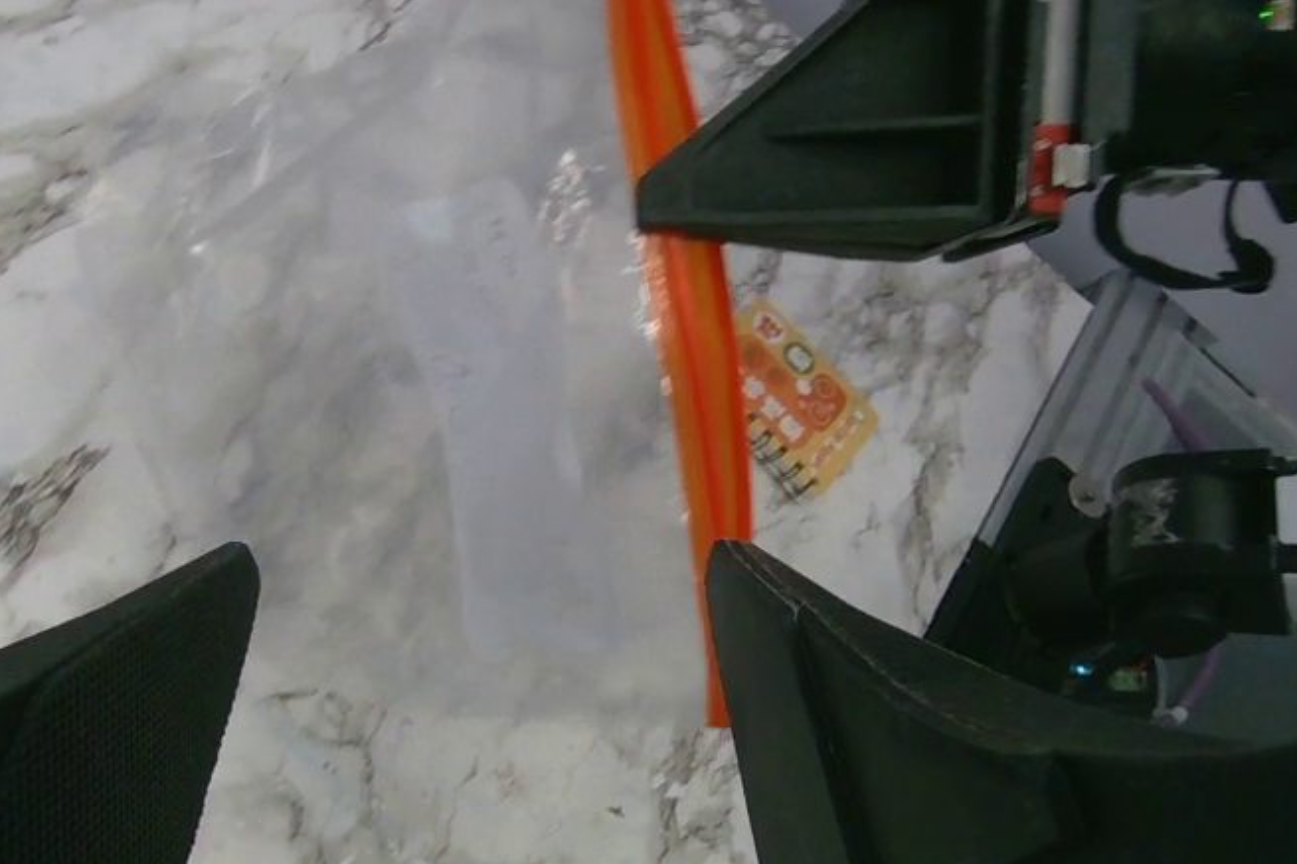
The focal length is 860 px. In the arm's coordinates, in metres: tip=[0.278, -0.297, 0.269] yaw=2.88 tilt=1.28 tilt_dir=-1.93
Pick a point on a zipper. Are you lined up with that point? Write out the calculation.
Zipper: pixel (691, 366)
Where the gripper would land if lowered straight down: (325, 711)
Error right in the picture ≈ 0.060 m
Error up in the picture ≈ 0.061 m
Picture right, in the arm's axes = (cos(yaw), sin(yaw)) = (cos(2.88), sin(2.88)) = (-0.966, 0.259)
Picture up, in the arm's axes = (-sin(yaw), cos(yaw)) = (-0.259, -0.966)
Move = error right · picture right + error up · picture up = 0.060 · (-0.966, 0.259) + 0.061 · (-0.259, -0.966) = (-0.074, -0.043) m
New position = tip + move = (0.278, -0.297) + (-0.074, -0.043) = (0.204, -0.340) m
Distance to move = √((-0.074)² + (-0.043)²) = 0.086 m
Lined up (within 0.02 m)? 0.086 ≥ 0.02, so no
